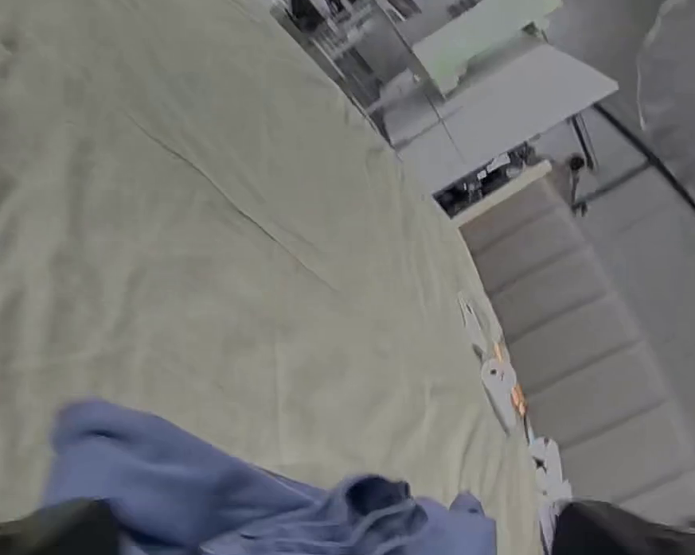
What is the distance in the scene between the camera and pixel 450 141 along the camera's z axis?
3396mm

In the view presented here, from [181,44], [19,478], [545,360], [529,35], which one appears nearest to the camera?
[19,478]

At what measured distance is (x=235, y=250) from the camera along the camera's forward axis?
0.345m

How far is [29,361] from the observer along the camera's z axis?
6.37 inches

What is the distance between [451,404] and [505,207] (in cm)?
93.4

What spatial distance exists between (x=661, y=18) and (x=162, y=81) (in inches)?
60.07

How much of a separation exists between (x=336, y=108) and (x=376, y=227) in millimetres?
366

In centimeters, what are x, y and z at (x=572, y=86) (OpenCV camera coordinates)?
(160.9, -137.9, 281.7)

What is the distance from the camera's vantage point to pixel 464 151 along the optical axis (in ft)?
10.446

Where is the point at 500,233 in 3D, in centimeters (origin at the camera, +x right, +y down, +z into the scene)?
(46.6, -13.7, 133.2)

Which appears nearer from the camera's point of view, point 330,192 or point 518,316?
point 330,192

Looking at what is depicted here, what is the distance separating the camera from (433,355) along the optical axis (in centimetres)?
64.3

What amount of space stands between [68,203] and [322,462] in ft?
0.779

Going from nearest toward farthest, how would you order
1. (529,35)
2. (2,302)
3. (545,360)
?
(2,302), (545,360), (529,35)

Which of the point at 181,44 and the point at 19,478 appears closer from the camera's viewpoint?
the point at 19,478

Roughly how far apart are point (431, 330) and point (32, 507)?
0.608 m

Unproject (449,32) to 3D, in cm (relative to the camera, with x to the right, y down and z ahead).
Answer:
(104.3, -251.5, 414.5)

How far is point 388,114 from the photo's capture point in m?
4.446

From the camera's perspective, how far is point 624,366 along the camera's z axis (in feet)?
3.004

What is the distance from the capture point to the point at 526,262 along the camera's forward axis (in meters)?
1.222

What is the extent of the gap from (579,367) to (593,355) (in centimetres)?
4.7

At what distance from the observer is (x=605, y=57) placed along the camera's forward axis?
5.857m
